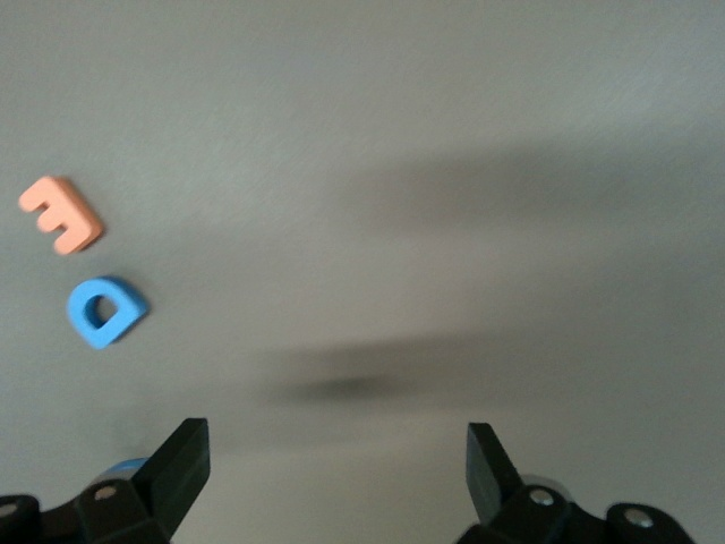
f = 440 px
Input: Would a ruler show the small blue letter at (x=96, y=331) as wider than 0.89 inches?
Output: Yes
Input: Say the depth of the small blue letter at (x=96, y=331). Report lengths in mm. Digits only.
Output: 205
